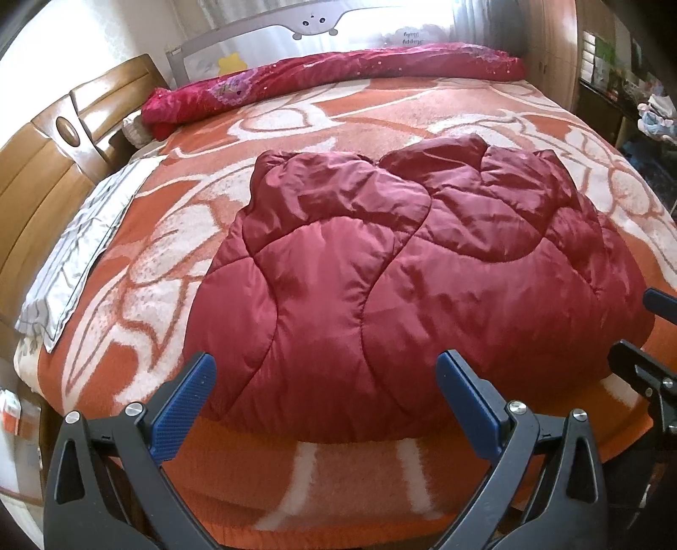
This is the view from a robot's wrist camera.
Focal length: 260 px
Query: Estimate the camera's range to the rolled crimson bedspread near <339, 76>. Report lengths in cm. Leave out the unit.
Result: 80.2
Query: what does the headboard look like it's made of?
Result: It looks like wood.
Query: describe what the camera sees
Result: A bed with an orange and cream patterned cover has a dark red quilted item lying on it and a bright red bundle along the far side, with black and blue gripper fingers in the foreground.
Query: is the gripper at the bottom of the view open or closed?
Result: It's open, with its two blue-padded fingers spread apart.
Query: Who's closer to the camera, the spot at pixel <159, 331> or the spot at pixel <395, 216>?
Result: spot at pixel <395, 216>
